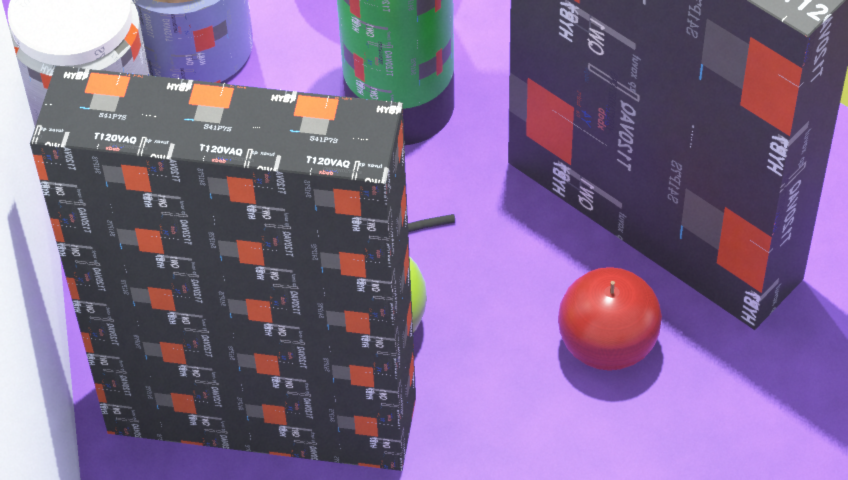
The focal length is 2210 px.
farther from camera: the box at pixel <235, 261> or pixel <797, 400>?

Pixel <797, 400>.

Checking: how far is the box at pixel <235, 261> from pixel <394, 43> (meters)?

0.28 m.

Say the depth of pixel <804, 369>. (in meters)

1.40 m.

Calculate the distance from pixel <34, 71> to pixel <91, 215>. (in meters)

0.27 m.

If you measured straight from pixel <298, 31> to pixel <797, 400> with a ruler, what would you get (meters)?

0.45 m.

